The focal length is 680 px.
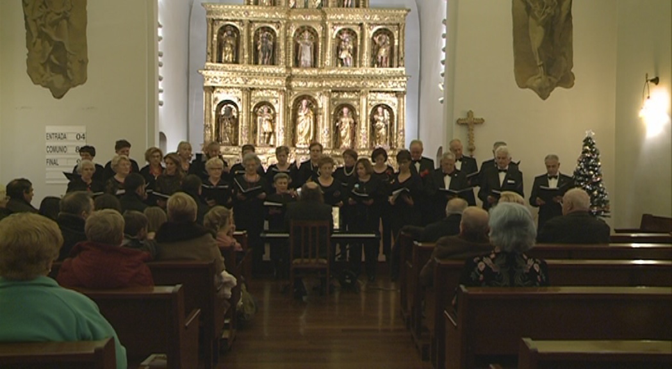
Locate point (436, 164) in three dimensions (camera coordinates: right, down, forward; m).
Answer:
(2.03, -0.40, 13.69)

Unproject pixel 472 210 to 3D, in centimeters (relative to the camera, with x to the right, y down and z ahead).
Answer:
(89, 17, 441)

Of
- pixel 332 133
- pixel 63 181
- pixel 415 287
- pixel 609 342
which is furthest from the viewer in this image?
pixel 332 133

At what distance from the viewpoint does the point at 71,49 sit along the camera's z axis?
34.8 feet

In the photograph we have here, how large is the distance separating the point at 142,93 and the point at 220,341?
667 cm

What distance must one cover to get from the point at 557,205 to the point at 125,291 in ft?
23.3

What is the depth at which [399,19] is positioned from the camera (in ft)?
48.8

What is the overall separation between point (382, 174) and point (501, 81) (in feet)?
10.8

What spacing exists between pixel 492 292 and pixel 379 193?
17.0 feet

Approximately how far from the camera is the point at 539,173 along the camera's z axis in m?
10.9

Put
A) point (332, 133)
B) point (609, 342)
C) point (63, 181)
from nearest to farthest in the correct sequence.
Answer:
point (609, 342)
point (63, 181)
point (332, 133)

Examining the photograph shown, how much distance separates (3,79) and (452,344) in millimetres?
9288

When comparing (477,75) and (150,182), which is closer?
(150,182)

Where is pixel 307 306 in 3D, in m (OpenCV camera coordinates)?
(-0.28, 1.22, 6.79)

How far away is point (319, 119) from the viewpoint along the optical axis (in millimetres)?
15070

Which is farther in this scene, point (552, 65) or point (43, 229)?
point (552, 65)

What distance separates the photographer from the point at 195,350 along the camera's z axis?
409 centimetres

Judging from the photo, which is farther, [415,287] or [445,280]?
[415,287]

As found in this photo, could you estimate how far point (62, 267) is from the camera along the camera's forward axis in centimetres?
361

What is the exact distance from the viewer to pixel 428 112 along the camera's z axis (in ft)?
46.1

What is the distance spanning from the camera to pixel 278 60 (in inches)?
591

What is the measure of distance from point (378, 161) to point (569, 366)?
669cm

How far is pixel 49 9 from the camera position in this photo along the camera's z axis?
1053cm
